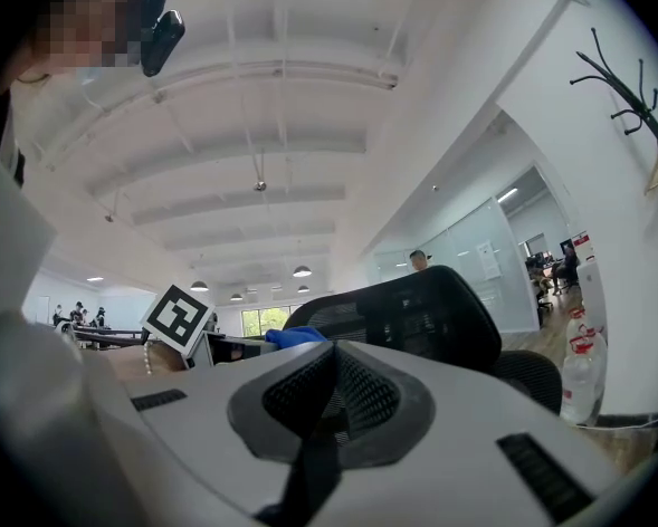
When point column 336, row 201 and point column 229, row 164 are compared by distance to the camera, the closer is point column 229, row 164.
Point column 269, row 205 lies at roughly 3.6 m from the camera.
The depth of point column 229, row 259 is 5.0 m.
